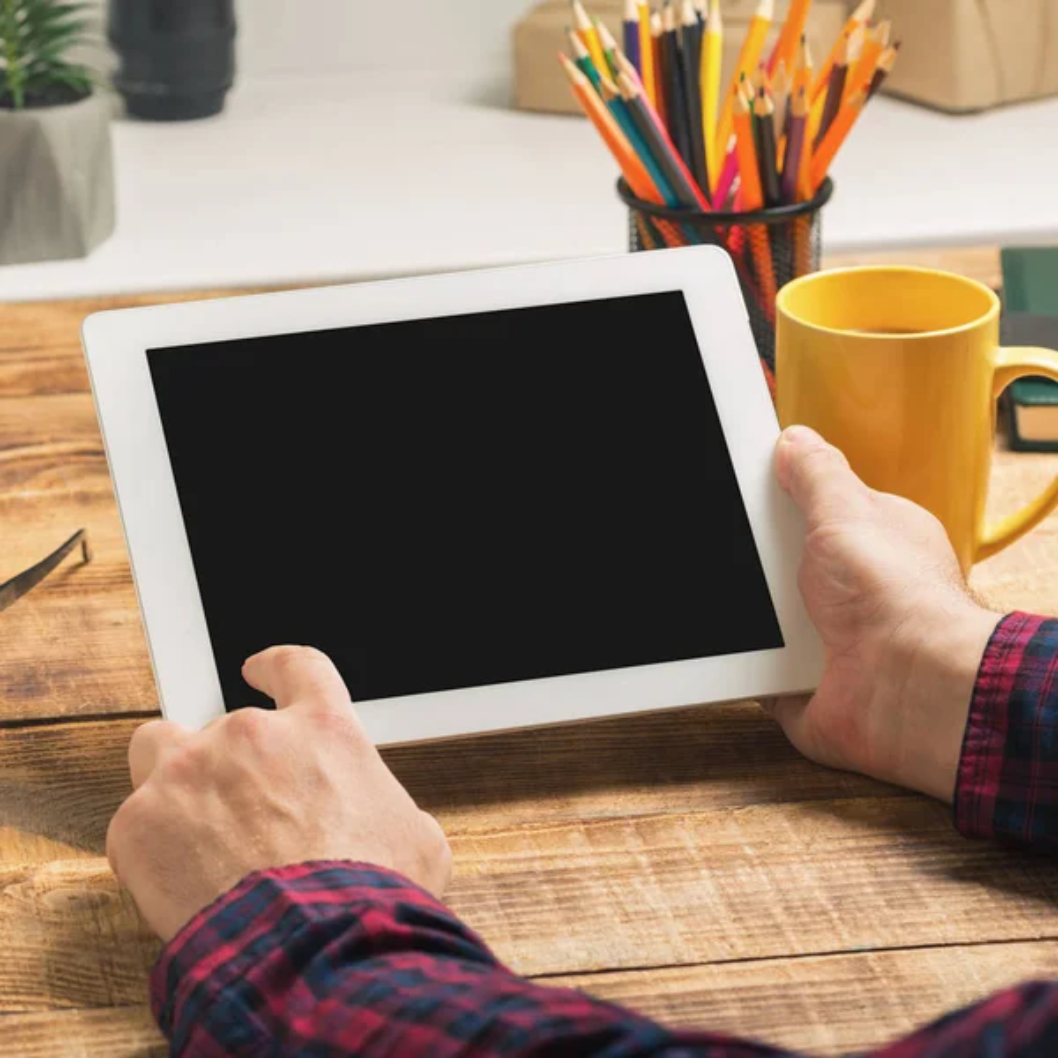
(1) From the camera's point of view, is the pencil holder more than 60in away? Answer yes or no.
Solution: no
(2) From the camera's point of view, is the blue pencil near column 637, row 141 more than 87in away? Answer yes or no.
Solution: no
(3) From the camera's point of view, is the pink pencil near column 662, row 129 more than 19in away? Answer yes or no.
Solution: yes
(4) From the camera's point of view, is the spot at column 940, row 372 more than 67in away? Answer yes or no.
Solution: no
